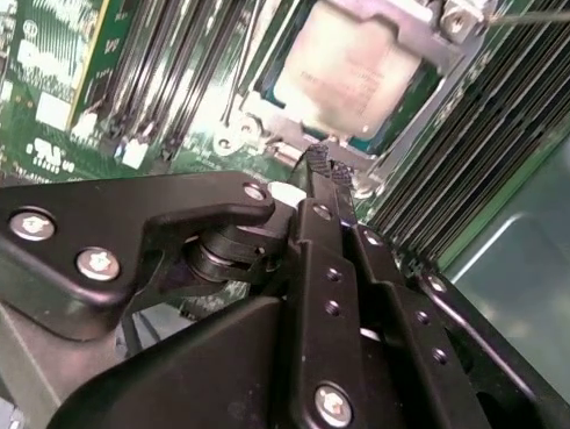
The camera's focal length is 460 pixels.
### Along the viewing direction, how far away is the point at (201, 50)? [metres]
0.167 metres.

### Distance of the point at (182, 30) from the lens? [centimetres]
16.3 centimetres.

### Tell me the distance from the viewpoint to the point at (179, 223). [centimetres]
9.3 centimetres.

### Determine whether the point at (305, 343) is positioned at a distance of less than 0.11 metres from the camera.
Yes.

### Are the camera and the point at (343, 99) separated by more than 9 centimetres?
Yes.

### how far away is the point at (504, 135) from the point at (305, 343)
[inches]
5.8 inches.

